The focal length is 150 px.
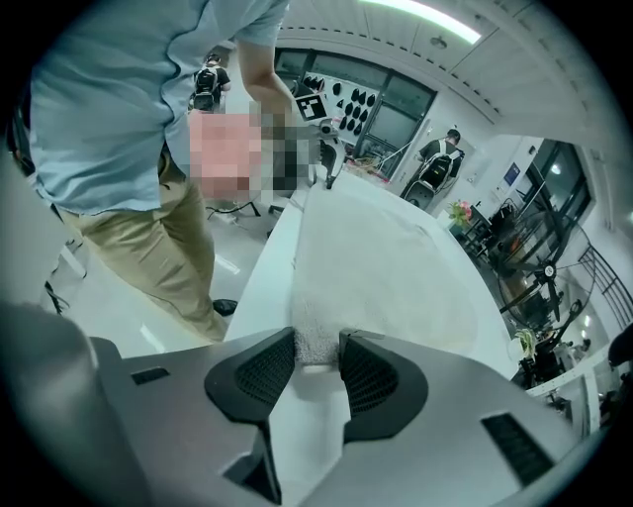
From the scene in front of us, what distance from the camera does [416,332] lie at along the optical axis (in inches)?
5.42

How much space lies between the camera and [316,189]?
0.991 feet

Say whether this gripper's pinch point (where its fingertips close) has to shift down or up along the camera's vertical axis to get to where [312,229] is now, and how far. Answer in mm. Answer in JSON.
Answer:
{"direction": "up", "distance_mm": 90}

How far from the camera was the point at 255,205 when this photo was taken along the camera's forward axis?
146.1 cm

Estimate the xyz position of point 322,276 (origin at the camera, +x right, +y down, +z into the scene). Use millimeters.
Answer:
(6, 20, 145)

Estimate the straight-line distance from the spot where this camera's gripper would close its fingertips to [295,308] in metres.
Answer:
0.02

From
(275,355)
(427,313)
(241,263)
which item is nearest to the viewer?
(275,355)

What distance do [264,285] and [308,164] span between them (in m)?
0.27

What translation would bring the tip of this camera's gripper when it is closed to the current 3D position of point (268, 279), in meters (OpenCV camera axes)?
(-0.042, -0.029, 0.038)

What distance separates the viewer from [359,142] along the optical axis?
2.60m

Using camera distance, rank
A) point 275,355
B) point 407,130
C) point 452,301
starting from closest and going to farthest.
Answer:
1. point 275,355
2. point 452,301
3. point 407,130

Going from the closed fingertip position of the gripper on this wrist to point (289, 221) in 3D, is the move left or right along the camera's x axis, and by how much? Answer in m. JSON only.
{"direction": "left", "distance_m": 0.033}

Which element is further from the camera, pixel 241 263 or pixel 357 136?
pixel 357 136

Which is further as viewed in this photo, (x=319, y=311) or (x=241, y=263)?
(x=241, y=263)

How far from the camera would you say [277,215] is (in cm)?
147.2

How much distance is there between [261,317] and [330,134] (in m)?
0.34

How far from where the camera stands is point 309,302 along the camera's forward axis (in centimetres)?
12.8

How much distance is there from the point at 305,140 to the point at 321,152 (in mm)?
48

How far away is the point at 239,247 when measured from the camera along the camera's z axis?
3.570 ft

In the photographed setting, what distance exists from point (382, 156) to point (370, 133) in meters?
0.55

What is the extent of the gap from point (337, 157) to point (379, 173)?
307.8cm

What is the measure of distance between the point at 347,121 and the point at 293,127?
11.175 feet

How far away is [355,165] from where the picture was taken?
252.6 centimetres

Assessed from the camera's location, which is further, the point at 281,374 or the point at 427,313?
the point at 427,313

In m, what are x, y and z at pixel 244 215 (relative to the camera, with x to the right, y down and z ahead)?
(-0.693, -0.389, 1.322)

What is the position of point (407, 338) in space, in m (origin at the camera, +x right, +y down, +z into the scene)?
(0.096, 0.087, 0.132)

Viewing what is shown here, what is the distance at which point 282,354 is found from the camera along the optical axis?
8.6cm
